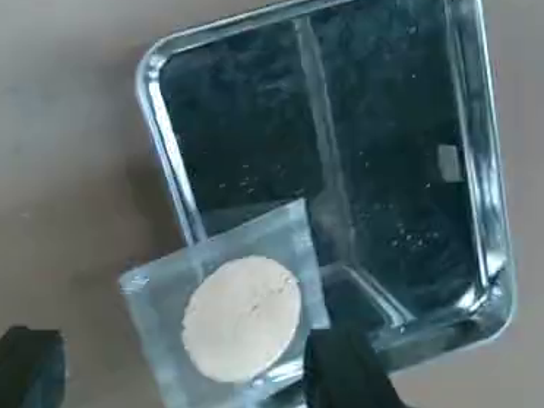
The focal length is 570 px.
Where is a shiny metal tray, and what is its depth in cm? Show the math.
Position in the image: (341, 98)
Edges: (182, 230), (497, 140)
Span in pixels = √((497 - 182)² + (230 - 140)²) = 328 px
Actual span ≈ 20.4 cm
Depth = focal length · actual span / span in pixels = 570 · 20.4 / 328 = 35.5 cm
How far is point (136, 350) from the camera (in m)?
0.375
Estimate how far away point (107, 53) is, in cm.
32.1
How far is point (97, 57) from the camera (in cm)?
32.1
